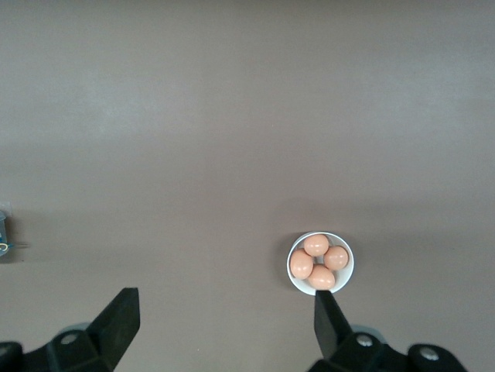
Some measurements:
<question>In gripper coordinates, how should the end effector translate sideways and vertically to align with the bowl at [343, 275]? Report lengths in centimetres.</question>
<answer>Right: 18.1 cm; down: 14.0 cm</answer>
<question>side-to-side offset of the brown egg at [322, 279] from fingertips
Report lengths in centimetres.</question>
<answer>Right: 14.0 cm</answer>
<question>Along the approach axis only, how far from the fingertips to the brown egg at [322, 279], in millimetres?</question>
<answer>340 mm</answer>
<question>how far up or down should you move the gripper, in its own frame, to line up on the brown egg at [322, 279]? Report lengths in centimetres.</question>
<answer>Down: 14.0 cm</answer>
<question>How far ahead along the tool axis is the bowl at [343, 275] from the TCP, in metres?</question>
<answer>0.354 m</answer>
